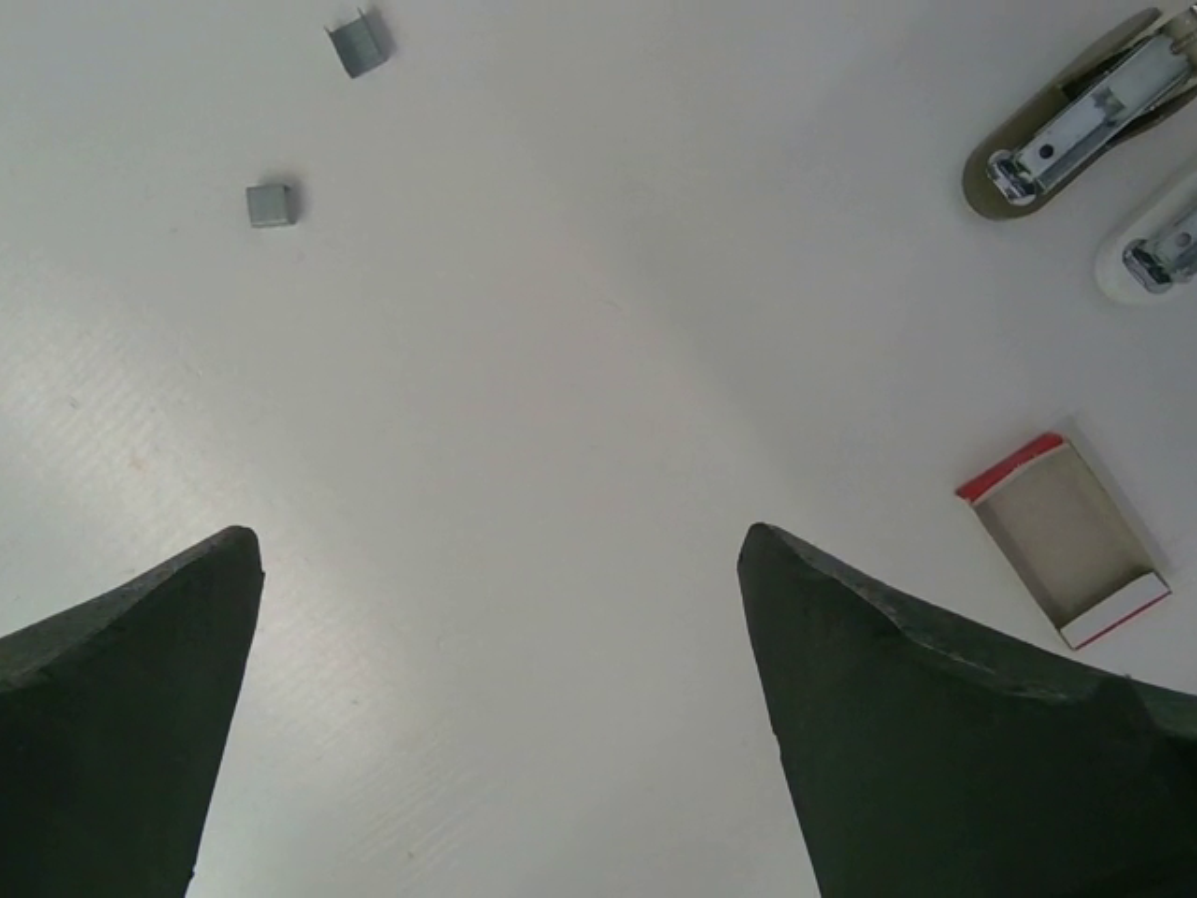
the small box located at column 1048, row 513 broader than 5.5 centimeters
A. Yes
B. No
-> B. No
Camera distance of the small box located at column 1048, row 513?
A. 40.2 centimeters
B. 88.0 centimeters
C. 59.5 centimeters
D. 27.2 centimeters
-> D. 27.2 centimeters
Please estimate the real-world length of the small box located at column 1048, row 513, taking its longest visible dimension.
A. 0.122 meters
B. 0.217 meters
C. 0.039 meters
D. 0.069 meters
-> D. 0.069 meters
